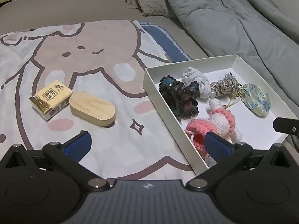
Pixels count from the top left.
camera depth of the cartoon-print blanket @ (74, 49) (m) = 0.423
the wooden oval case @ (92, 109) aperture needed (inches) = 1.8
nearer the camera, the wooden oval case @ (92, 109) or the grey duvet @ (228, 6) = wooden oval case
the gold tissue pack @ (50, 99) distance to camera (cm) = 27.6
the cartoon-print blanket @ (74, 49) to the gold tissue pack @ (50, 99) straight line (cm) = 19.5
